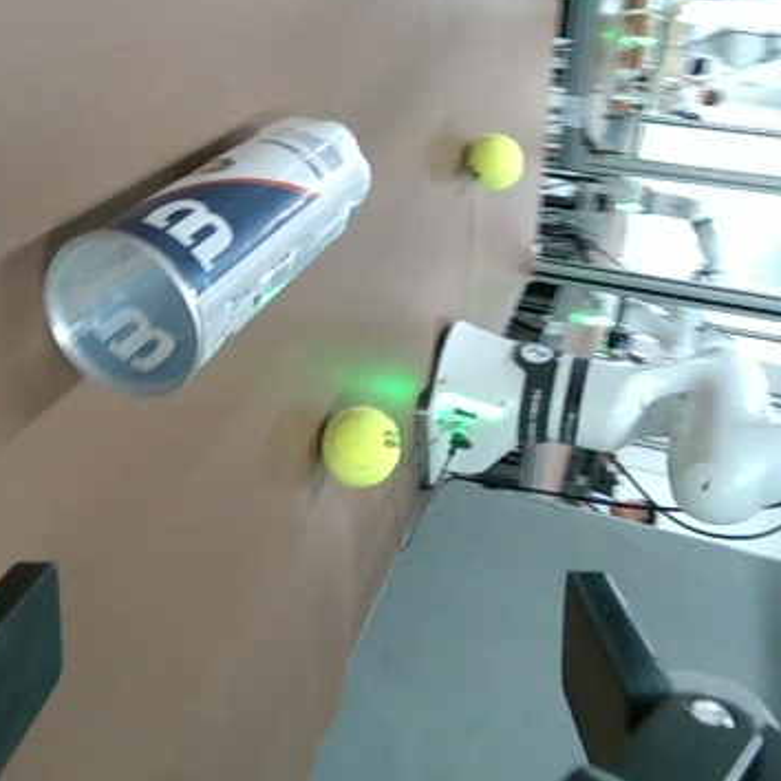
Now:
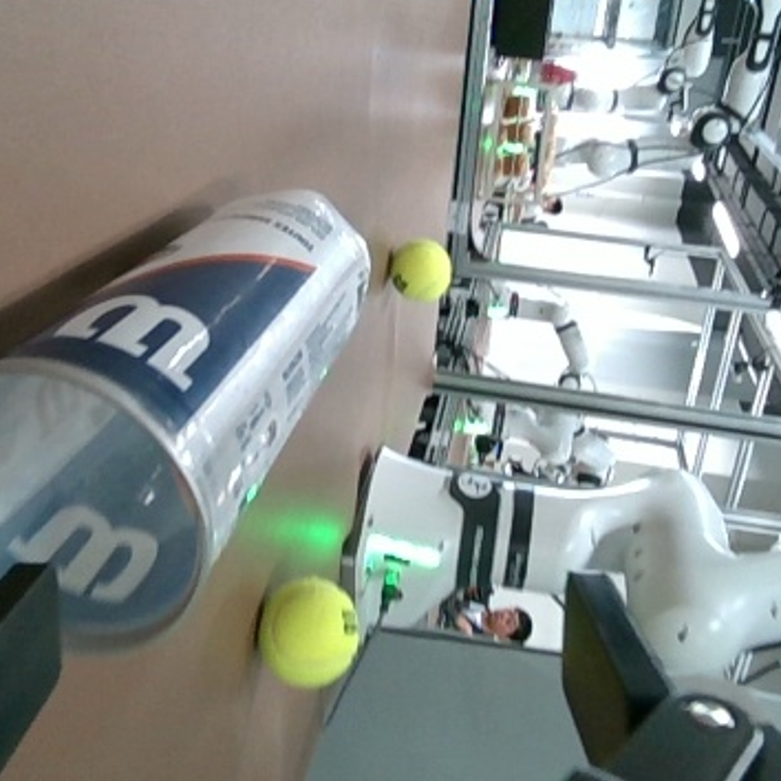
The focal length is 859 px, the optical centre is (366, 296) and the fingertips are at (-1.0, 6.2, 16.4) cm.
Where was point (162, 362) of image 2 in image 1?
[199, 253]
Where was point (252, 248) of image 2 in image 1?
[278, 175]
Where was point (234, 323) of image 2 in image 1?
[250, 230]
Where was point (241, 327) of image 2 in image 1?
[253, 234]
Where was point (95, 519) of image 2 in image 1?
[142, 319]
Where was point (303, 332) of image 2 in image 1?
[295, 239]
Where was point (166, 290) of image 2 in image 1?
[214, 200]
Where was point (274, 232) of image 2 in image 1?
[297, 163]
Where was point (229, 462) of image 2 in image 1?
[224, 315]
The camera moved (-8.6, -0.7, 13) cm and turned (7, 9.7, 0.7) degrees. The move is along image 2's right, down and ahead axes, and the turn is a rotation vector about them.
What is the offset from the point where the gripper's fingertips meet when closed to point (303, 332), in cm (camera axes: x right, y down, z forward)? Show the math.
In image 1: (295, 239)
Lens distortion: small
With the camera's turn undone = (295, 239) rotated by (-7, -9.7, -0.7) degrees = (145, 346)
Disparity in x = 145 - 303 = -158 px
Pixels from centre = 145 - 366 = -221 px
Depth = (focal length * move right - pixels from centre * move ahead) / disparity = (859 * (-8.6) - (-221) * 13) / (-158) = (-7387.4 - (-2873)) / (-158) = -4514.4 / (-158) = 28.6 cm
Right of the camera = (x - centre x) * depth / focal length = (303 - 366) * 28.6 / 859 = -2.1 cm
Down from the camera = (y - centre y) * depth / focal length = (332 - 296) * 28.6 / 859 = 1.2 cm
From the fingertips = (right, down, depth) - fingertips = (-2.1, 1.2, 28.6) - (-1.0, 6.2, 16.4) = (-1.1, -5.0, 12.2) cm
Would closing now pinch that exact spot? no
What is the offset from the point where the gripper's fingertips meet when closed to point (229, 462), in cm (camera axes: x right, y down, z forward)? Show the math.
In image 1: (224, 315)
Lens distortion: small
With the camera's turn undone = (224, 315) rotated by (-7, -9.7, -0.7) degrees = (67, 427)
Disparity in x = 67 - 229 = -162 px
Pixels from centre = 67 - 366 = -299 px
Depth = (focal length * move right - pixels from centre * move ahead) / disparity = (859 * (-8.6) - (-299) * 13) / (-162) = (-7387.4 - (-3887)) / (-162) = -3500.4 / (-162) = 21.6 cm
Right of the camera = (x - centre x) * depth / focal length = (229 - 366) * 21.6 / 859 = -3.4 cm
Down from the camera = (y - centre y) * depth / focal length = (462 - 296) * 21.6 / 859 = 4.2 cm
From the fingertips = (right, down, depth) - fingertips = (-3.4, 4.2, 21.6) - (-1.0, 6.2, 16.4) = (-2.4, -2.0, 5.2) cm
Would closing now pinch that exact spot? no
